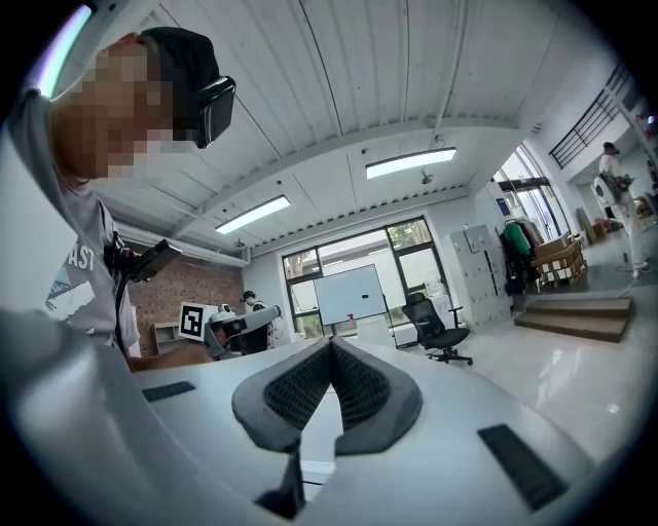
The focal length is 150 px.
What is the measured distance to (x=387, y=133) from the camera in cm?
129.1

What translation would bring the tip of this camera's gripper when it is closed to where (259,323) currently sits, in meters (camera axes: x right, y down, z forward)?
(-0.115, 0.053, 0.147)

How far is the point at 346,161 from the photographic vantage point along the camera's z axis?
181.3cm

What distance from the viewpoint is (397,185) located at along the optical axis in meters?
2.470

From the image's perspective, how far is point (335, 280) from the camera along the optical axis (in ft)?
9.310

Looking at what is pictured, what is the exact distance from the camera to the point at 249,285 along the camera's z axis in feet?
12.175

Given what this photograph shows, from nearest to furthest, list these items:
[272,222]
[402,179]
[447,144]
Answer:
1. [447,144]
2. [402,179]
3. [272,222]

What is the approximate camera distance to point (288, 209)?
8.477 ft

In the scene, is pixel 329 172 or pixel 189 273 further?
pixel 189 273

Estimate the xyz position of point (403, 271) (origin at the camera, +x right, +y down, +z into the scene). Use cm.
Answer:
(159.1, 18.2, 312.2)

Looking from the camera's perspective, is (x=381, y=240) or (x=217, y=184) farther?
(x=381, y=240)

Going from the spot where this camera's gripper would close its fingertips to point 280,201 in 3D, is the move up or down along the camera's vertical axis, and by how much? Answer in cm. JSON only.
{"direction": "up", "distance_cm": 79.6}

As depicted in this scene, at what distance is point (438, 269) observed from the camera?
9.651ft

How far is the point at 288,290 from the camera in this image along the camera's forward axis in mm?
3719

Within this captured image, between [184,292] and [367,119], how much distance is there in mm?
3698

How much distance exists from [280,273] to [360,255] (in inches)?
75.30

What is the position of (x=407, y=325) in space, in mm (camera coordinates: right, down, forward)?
(1594, 1250, 2832)

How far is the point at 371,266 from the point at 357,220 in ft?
3.533

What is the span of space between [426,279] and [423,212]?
1584mm

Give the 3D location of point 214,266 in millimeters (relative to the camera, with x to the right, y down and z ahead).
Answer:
(-2506, 75, 2993)

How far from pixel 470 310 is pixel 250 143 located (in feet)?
12.707

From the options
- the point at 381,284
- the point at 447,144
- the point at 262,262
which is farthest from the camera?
the point at 262,262

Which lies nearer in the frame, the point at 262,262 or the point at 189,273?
the point at 189,273

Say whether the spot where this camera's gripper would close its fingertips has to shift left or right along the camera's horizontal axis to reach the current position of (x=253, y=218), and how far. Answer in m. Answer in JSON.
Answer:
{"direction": "left", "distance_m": 0.994}

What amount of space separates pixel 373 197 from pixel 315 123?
71.29 inches

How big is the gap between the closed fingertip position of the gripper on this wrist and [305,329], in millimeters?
3794

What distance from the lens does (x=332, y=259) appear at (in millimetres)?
3576
